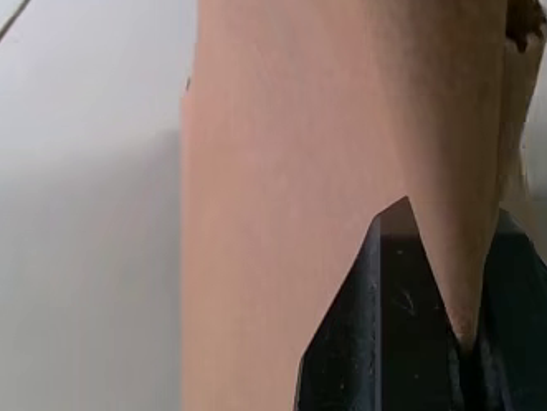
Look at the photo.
The front-to-back separation from the spot at pixel (142,359) back to the spot at pixel (192,200) is 2.9 cm.
Seen from the camera, the spot at pixel (134,104) lies at a depth of 28.2 cm.
In camera coordinates, the spot at pixel (324,350) has a depth of 6.4 cm.
The spot at pixel (324,350) and the spot at pixel (134,104) are 23.3 cm apart.
The range from the camera to the spot at pixel (506,360) is 5.9 cm.
In camera coordinates, the spot at pixel (169,307) has a depth of 20.1 cm.
The spot at pixel (174,339) sits 19.2 cm from the camera.
